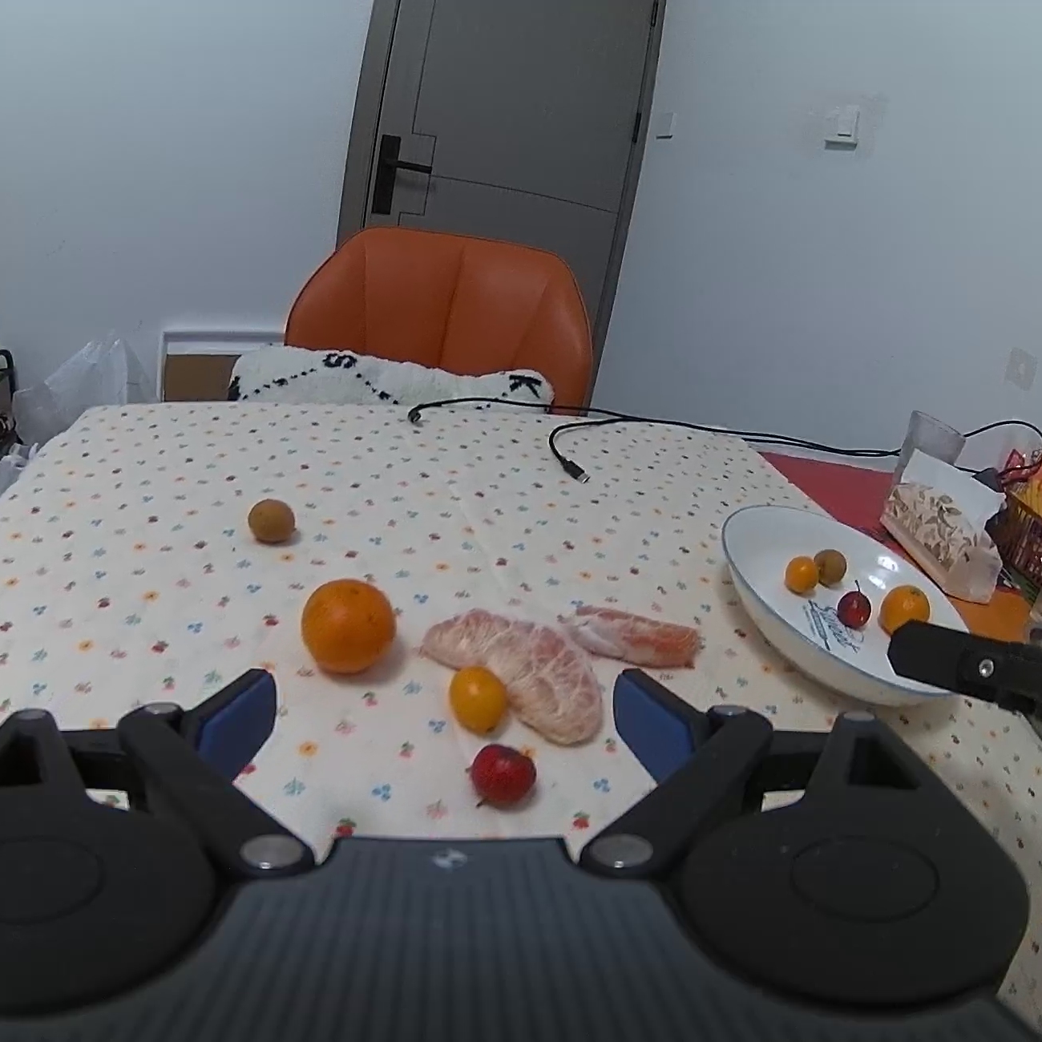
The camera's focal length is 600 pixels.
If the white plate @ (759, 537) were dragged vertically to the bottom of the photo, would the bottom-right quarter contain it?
yes
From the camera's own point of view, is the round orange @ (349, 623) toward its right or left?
left
